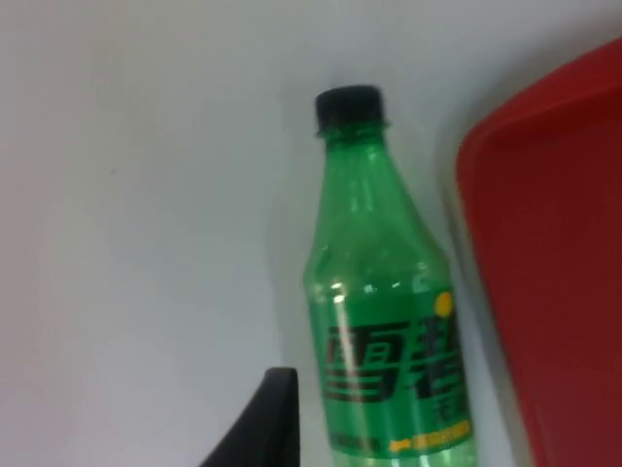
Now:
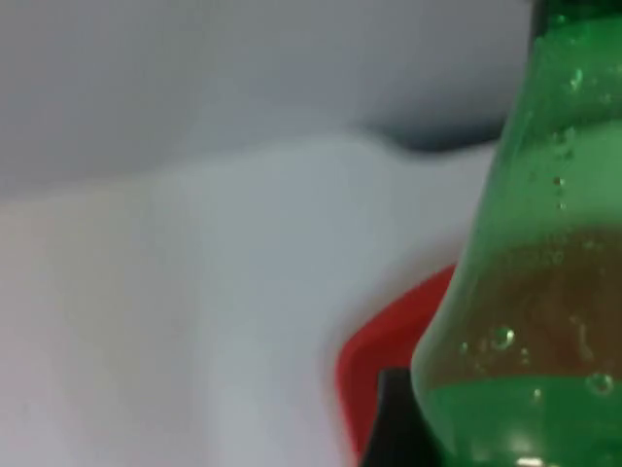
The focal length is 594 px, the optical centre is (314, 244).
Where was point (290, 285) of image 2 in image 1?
[405, 67]
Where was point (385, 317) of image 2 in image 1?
[522, 108]
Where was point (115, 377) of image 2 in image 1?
[205, 163]
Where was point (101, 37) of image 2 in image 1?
out of view
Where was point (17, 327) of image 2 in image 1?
[97, 99]
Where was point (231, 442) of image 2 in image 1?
hidden
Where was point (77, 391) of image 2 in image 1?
[165, 174]
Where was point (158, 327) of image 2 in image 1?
[251, 109]
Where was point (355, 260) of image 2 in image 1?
[488, 39]
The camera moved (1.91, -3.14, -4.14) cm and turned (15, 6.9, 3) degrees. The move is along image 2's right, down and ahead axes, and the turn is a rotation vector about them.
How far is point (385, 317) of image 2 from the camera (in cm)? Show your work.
In image 1: (522, 108)
Lens distortion: small
Corrected for the turn = (522, 108) rotated by (-15, -6.9, -3) degrees = (437, 260)
Parallax in y = 260 - 317 = -57 px
Pixels from centre = 260 - 244 = 16 px
Depth = (focal length * move down - pixels from centre * move ahead) / parallax = (594 * (-3.14) - 16 * (-4.14)) / (-57) = (-1865.16 - (-66.24)) / (-57) = -1798.92 / (-57) = 31.6 cm
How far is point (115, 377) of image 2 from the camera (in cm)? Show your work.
In image 1: (205, 163)
Lens distortion: small
Corrected for the turn = (205, 163) rotated by (-15, -6.9, -3) degrees = (129, 327)
Parallax in y = 327 - 377 = -50 px
Pixels from centre = 327 - 244 = 83 px
Depth = (focal length * move down - pixels from centre * move ahead) / parallax = (594 * (-3.14) - 83 * (-4.14)) / (-50) = (-1865.16 - (-343.62)) / (-50) = -1521.54 / (-50) = 30.4 cm
